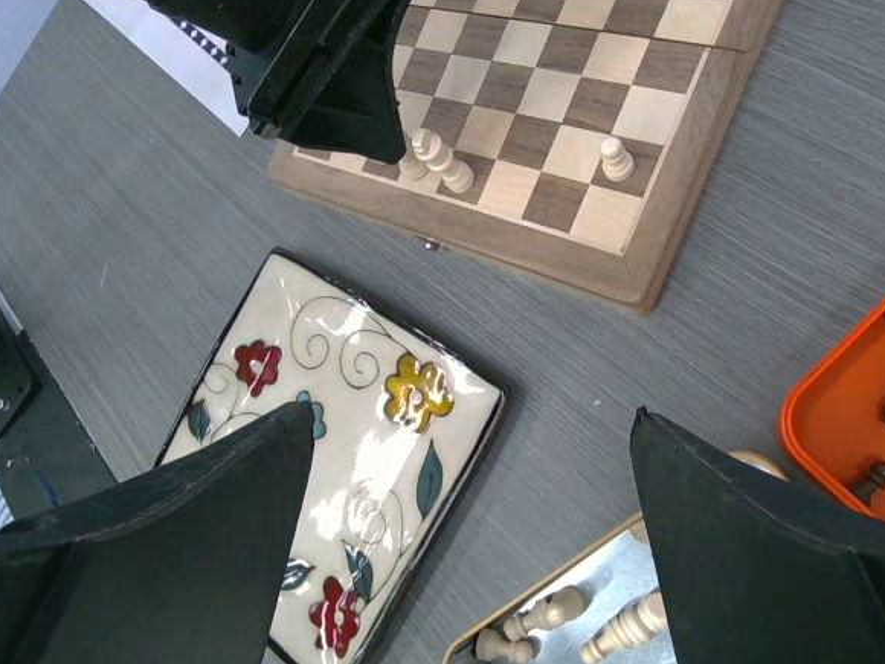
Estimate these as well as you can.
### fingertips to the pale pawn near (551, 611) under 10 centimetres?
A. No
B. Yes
A

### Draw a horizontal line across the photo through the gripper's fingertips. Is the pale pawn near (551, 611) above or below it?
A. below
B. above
A

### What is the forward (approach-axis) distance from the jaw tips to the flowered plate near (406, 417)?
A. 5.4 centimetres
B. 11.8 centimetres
B

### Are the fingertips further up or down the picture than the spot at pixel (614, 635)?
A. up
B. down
A

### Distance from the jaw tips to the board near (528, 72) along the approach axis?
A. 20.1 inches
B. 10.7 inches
B

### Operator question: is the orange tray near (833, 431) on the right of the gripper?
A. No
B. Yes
B

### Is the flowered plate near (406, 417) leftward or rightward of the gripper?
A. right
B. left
B

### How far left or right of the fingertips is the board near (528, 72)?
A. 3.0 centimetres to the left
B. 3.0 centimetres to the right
B

